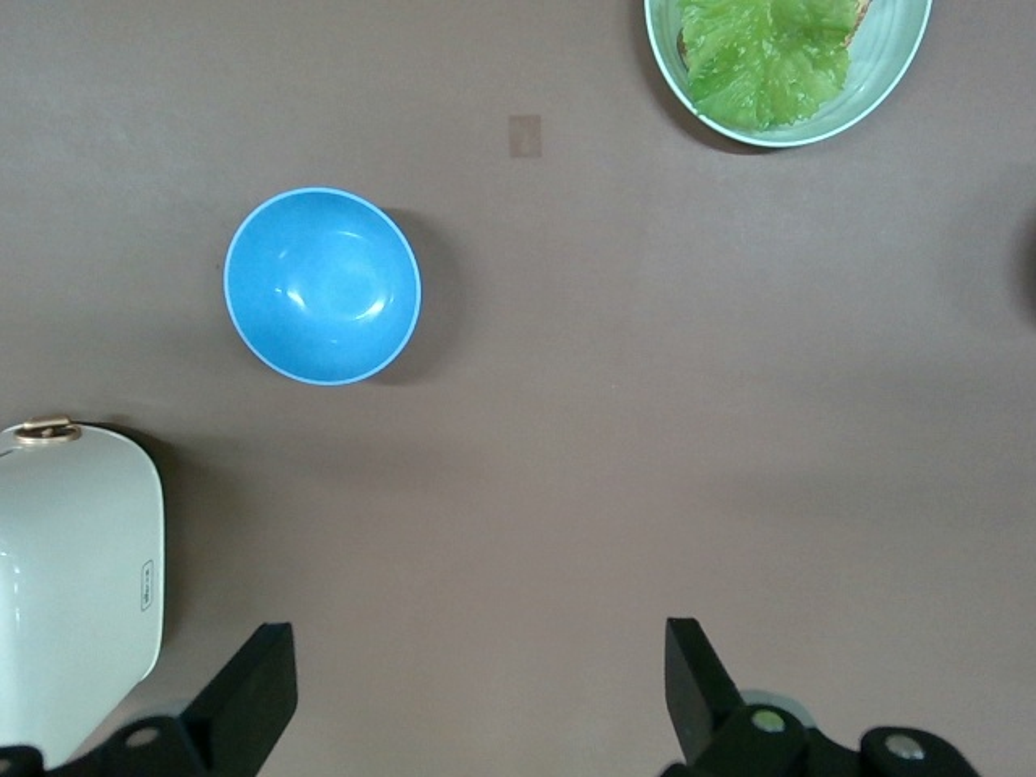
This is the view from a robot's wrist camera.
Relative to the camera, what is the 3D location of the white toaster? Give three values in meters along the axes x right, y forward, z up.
(-0.302, 0.425, -0.064)
